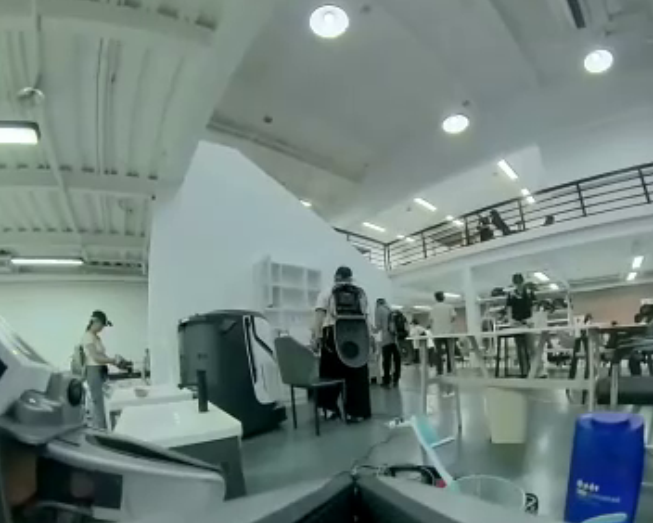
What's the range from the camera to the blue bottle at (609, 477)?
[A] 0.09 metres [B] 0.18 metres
A
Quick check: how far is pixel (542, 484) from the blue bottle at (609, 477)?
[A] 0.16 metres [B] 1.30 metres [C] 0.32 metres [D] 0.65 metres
B
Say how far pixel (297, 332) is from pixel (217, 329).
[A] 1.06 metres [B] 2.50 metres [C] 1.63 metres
C
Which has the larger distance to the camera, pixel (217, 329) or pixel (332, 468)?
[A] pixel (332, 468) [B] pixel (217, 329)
B
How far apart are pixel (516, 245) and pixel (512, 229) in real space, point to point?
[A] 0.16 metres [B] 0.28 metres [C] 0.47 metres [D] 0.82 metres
D
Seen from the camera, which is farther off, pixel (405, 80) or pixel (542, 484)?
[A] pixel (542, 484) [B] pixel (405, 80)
B
